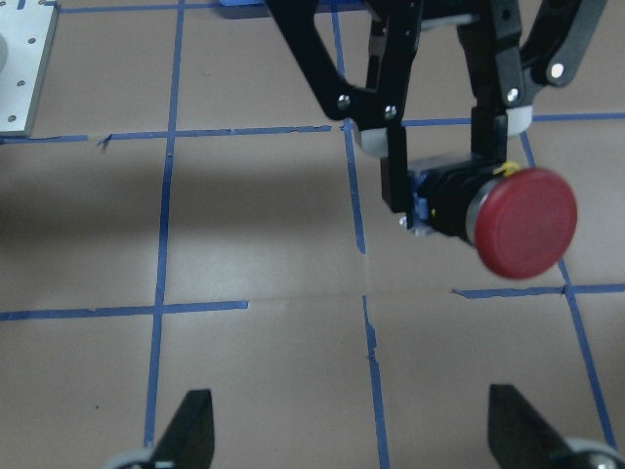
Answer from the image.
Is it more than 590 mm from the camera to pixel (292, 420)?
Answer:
No
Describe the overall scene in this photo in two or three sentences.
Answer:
A dark robotic gripper reaches in from the top and holds a black object with a round red cap above a pale surface. The surface is marked with blue lines forming a partly broken grid. Dark, blurry finger-like shapes show at the bottom edge, and part of a light metal-looking piece with holes is at the upper left.
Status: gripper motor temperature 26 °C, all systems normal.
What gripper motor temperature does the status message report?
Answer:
26 °C
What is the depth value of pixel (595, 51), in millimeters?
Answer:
678 mm
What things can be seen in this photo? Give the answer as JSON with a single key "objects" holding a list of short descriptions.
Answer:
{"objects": ["dark robotic gripper", "black object with a round red cap", "pale surface with blue grid lines", "light-coloured piece with holes", "dark blurry finger-like shapes at the bottom edge"]}
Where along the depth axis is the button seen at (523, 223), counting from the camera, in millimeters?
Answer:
198 mm
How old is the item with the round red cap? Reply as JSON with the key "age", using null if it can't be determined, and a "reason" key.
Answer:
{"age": null, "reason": "The photo does not show how old the item is."}
